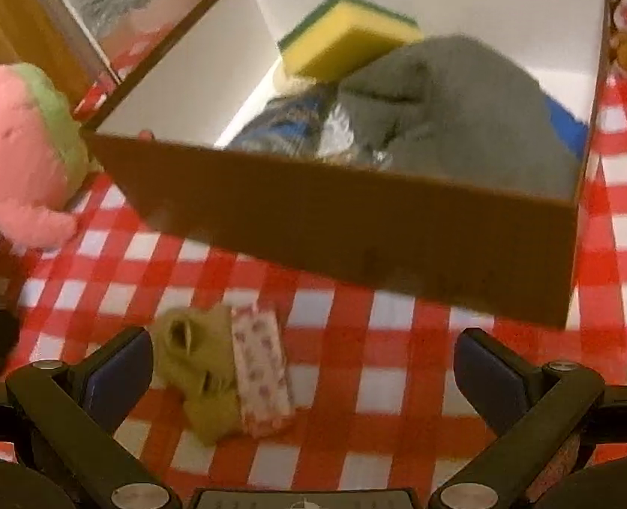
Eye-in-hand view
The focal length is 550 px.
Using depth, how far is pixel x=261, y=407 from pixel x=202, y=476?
5.9 centimeters.
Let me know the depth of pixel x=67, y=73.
64.2 centimeters.
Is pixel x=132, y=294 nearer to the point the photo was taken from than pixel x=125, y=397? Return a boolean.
False
